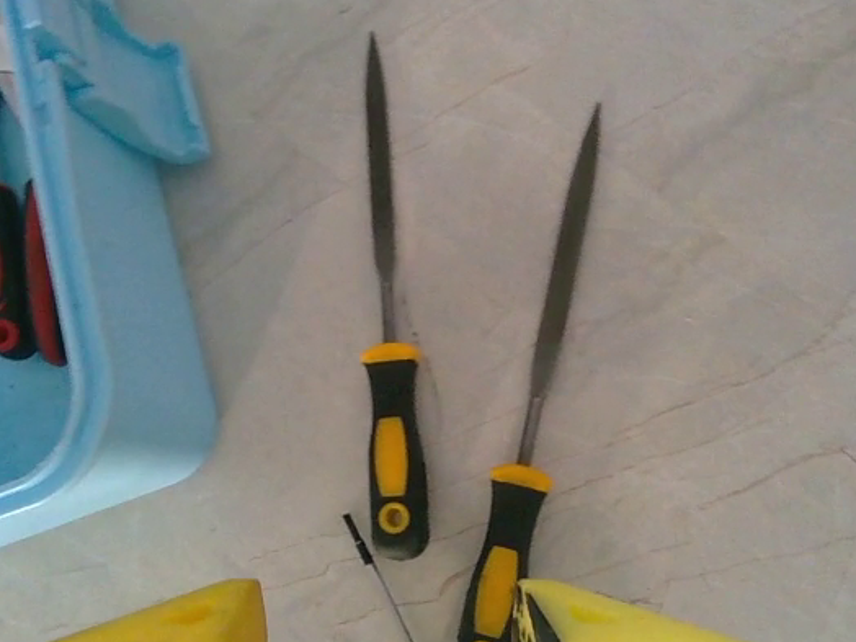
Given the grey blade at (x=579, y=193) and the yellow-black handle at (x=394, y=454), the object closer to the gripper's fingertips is the yellow-black handle.
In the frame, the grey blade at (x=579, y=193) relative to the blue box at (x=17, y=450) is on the right.
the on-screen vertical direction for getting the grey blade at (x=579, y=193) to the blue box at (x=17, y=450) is down
